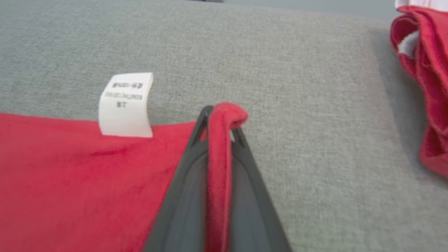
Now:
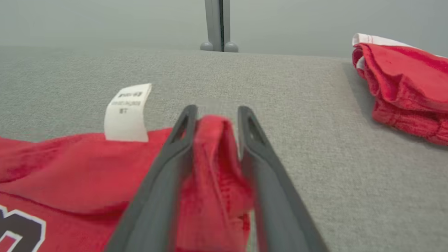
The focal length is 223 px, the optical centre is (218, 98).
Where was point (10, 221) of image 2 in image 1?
out of view
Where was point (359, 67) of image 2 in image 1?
[403, 51]
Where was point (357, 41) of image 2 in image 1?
[404, 1]
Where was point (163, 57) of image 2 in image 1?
[95, 15]
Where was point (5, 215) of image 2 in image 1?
out of view
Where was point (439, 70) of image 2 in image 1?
out of view
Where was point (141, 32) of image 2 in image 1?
out of view
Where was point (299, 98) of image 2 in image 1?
[301, 109]
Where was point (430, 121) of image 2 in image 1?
out of view
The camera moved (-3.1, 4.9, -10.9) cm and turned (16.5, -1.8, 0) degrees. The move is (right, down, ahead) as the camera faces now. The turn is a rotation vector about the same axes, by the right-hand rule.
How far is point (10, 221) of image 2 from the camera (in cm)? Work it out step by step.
Same point in image 1: out of view, so can't triangulate
Estimated depth ~ 14.1 cm
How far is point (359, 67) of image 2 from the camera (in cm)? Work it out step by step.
Same point in image 1: (403, 51)
Lens distortion: too large to triangulate
Estimated depth ~ 26.3 cm
